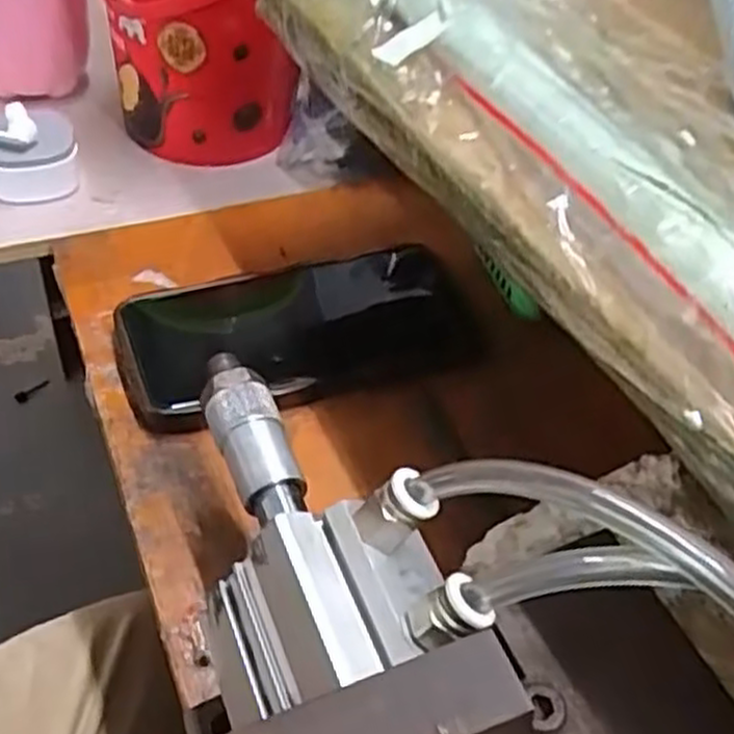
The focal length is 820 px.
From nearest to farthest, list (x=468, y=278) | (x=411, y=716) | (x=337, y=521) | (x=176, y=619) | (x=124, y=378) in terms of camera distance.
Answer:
1. (x=411, y=716)
2. (x=337, y=521)
3. (x=176, y=619)
4. (x=124, y=378)
5. (x=468, y=278)

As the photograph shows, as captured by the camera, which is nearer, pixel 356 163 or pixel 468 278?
pixel 468 278

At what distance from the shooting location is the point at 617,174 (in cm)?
23.8

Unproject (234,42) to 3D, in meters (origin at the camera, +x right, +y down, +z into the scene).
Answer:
(-0.071, -0.167, 0.433)

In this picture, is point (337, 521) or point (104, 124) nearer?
point (337, 521)

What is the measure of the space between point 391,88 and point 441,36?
2.4 centimetres

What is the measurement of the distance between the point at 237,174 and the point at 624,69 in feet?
0.805

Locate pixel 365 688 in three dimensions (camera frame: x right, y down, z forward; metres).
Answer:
(-0.001, 0.072, 0.181)

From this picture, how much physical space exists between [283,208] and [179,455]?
18.5 cm

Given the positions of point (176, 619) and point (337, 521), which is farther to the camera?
point (176, 619)

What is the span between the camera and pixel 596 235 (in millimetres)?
235

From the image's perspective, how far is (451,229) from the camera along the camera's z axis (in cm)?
45.4

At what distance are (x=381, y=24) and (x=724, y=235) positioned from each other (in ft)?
0.502

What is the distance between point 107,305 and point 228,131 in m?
0.148

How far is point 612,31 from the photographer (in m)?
0.330

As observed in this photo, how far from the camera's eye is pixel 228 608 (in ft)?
0.745

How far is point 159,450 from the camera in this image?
34.0cm

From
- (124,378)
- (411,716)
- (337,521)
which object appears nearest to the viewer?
(411,716)

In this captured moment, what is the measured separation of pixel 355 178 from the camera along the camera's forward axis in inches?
19.24

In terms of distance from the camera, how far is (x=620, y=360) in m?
0.217

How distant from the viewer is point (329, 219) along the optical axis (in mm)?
471

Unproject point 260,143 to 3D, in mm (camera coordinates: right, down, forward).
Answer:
(-67, -133, 500)

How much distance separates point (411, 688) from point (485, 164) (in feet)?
0.520
